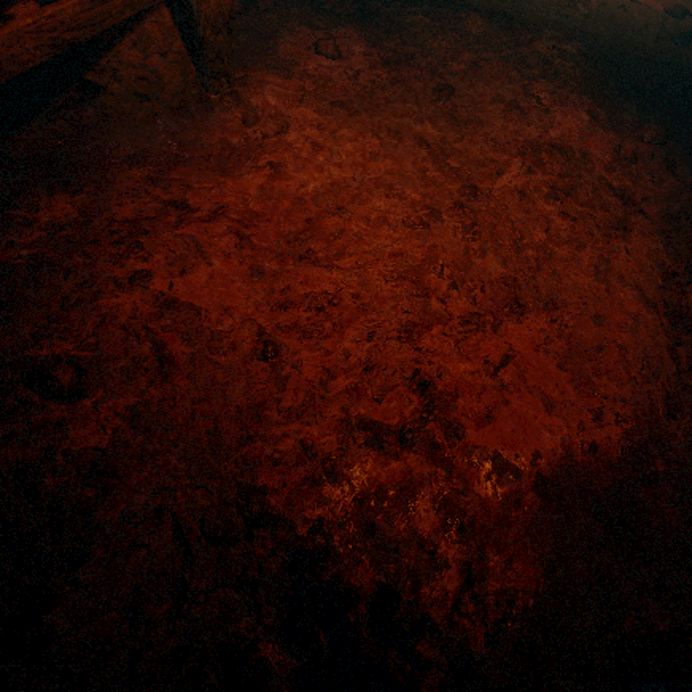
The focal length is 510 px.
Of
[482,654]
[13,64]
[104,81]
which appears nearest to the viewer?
[482,654]

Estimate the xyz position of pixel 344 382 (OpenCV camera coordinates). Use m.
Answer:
(0.00, 0.22, 3.03)

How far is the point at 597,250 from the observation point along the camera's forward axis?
381 centimetres

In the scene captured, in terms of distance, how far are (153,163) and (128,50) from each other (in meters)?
0.76

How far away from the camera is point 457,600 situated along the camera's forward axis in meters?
2.37

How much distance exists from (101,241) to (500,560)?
2998 millimetres

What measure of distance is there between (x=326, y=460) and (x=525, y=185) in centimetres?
298

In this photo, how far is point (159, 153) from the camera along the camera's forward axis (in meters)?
4.06

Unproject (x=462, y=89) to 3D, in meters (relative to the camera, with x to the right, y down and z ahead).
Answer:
(1.15, -2.51, 4.85)

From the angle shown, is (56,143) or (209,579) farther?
(56,143)

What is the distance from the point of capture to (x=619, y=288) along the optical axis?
3.59 metres

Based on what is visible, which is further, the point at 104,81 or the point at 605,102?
the point at 605,102

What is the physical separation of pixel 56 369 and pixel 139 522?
0.96 m

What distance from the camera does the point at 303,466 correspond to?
8.96 feet

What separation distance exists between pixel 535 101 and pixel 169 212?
355 centimetres

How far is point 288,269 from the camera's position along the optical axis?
11.7 ft

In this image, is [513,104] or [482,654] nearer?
[482,654]

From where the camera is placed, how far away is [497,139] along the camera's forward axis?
4518 mm

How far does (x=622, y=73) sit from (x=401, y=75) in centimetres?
282

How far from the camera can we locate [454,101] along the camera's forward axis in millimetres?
4755

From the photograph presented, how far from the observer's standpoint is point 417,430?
2.81m

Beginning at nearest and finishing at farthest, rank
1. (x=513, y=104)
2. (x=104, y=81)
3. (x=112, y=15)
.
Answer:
(x=112, y=15) < (x=104, y=81) < (x=513, y=104)

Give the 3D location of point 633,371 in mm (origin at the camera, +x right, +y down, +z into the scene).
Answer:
(1960, 174, 3247)
